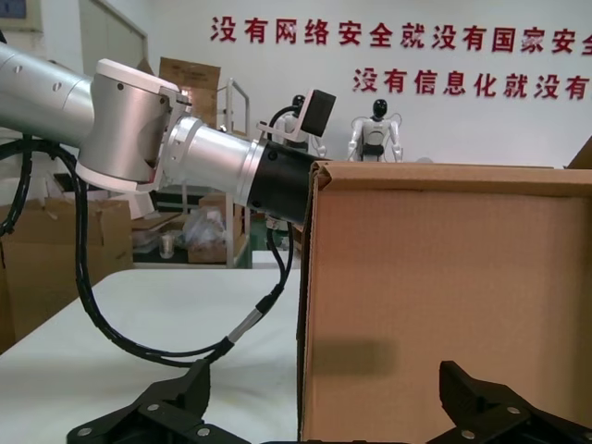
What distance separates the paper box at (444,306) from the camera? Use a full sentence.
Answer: The paper box at (444,306) is at a depth of 21 cm.
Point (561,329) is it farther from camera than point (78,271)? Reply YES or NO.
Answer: NO
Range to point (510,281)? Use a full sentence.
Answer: Point (510,281) has a depth from the camera of 21 cm.
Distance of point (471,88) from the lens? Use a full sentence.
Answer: Point (471,88) appears at a camera distance of 419 cm.
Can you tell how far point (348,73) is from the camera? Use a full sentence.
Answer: Point (348,73) has a depth from the camera of 417 cm.
